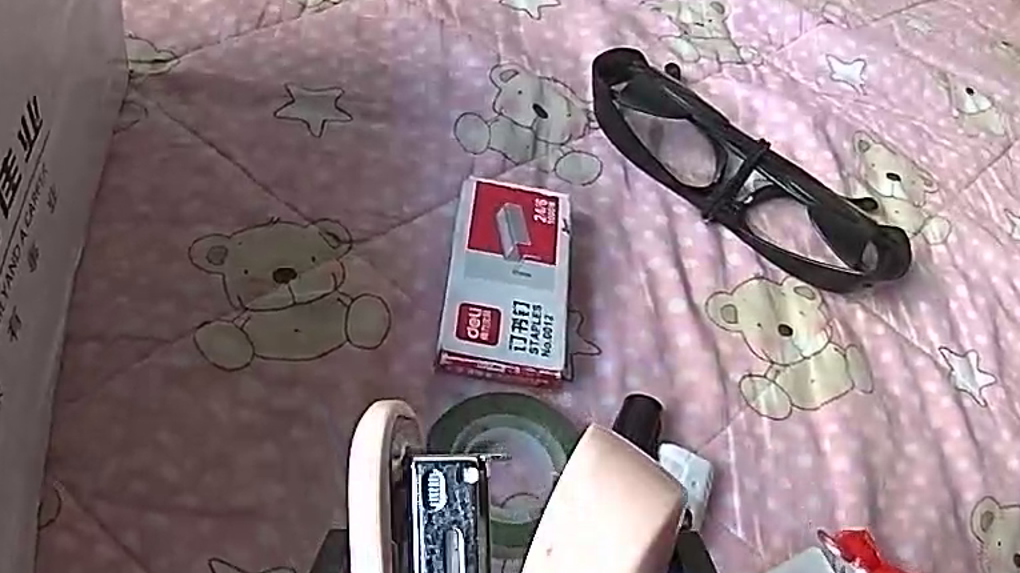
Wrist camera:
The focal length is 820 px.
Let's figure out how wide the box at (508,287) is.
about 3.7 centimeters
